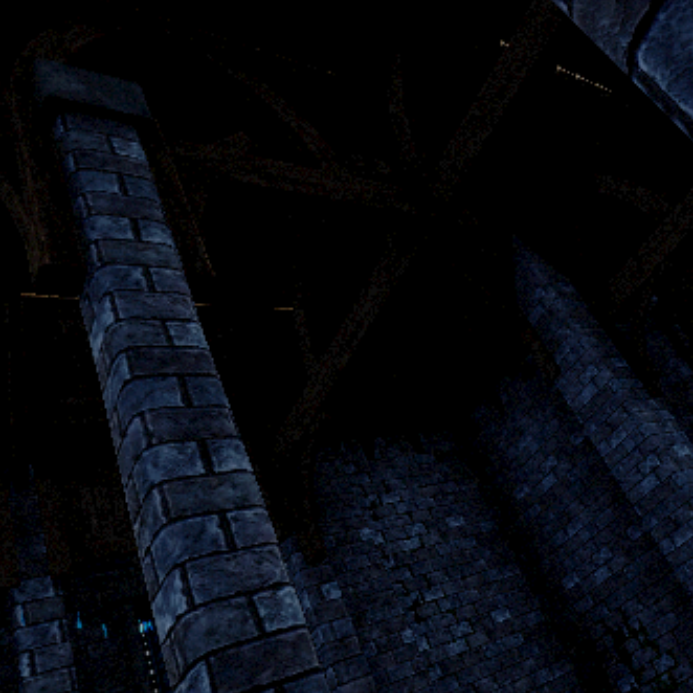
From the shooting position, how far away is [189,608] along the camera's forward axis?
2.88m

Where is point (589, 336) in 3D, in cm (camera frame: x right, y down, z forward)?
(344, -13, 899)

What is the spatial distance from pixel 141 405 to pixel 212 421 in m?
0.34

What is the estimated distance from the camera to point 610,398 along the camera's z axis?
334 inches

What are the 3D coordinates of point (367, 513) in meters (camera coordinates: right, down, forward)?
(0.35, 2.43, 9.58)

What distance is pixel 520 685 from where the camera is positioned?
8.56 meters

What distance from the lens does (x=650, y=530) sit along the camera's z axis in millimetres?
7939

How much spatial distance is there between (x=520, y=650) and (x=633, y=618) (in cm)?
164

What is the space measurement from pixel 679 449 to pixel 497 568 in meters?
3.38

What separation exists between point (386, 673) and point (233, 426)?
580 centimetres

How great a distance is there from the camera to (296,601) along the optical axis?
3049 mm

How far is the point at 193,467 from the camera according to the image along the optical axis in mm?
3318

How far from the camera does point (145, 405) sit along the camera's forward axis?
349 cm

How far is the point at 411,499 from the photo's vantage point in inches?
397

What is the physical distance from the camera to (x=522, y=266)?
9912mm

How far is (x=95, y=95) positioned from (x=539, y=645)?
852 cm

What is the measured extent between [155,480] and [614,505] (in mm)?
7303

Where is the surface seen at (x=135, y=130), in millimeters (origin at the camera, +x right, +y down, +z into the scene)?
(-1397, -1464, 5051)
